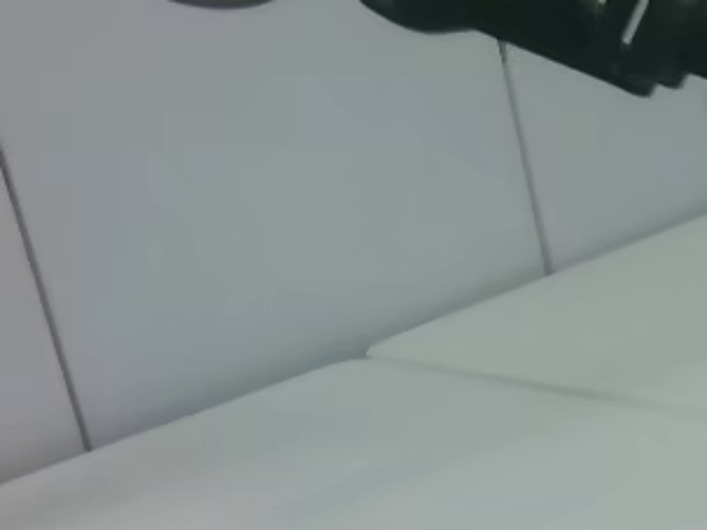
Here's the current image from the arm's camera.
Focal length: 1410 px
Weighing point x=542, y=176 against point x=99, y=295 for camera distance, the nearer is point x=99, y=295.
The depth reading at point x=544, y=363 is 0.844 metres.
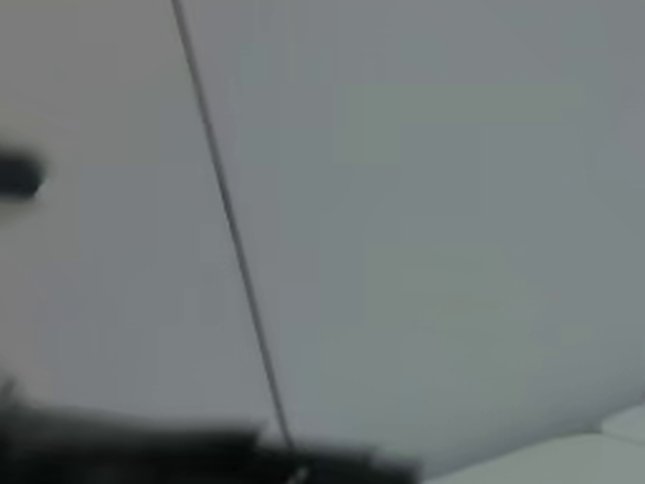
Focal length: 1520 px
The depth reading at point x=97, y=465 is 0.449 metres.
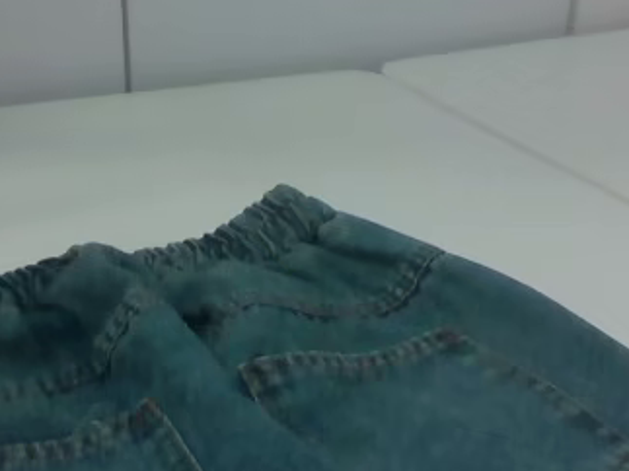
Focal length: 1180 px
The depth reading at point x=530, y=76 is 0.901 metres.
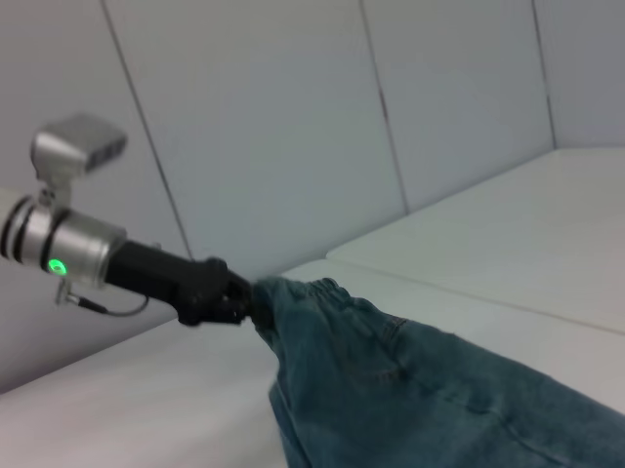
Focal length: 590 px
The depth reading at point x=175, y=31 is 0.751 metres.
